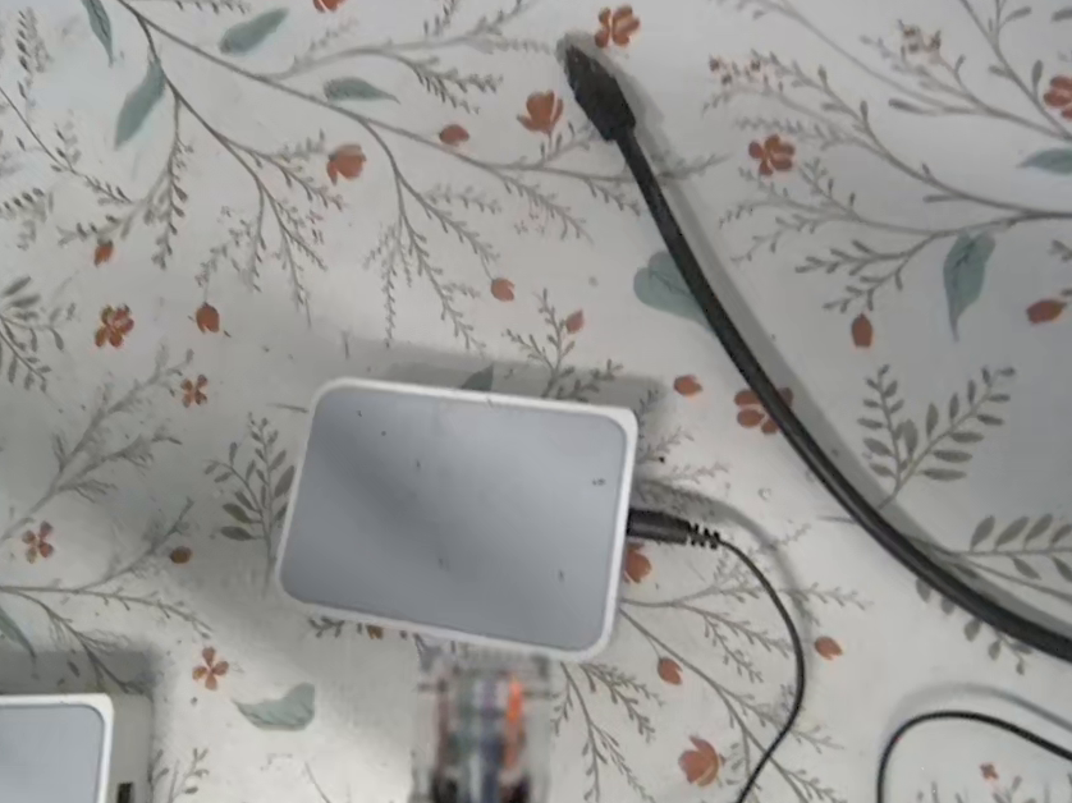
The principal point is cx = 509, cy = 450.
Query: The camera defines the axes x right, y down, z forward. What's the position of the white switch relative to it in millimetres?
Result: (-4, 19, 257)
